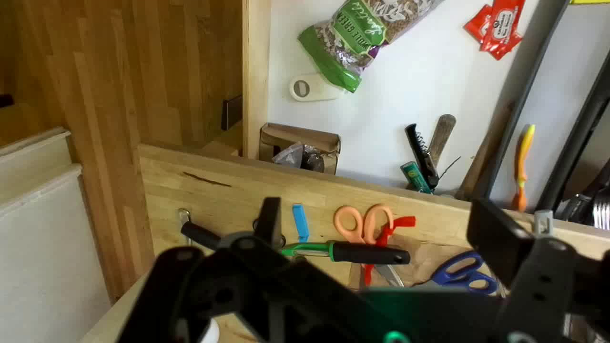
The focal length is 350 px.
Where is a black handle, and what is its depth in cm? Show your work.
Position in the image: (352, 253)
Edges: (332, 251), (409, 257)
Span in the image = √((409 − 332)² + (257 − 251)²) = 77 px
Physical span ≈ 11.0 cm
Depth = focal length × physical span / span in the image = 350 × 11.0 / 77 = 50.0 cm
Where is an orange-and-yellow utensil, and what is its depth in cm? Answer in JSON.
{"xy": [520, 201], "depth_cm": 64.6}
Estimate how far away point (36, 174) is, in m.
1.728
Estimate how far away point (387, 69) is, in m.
0.598
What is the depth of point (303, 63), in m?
0.625
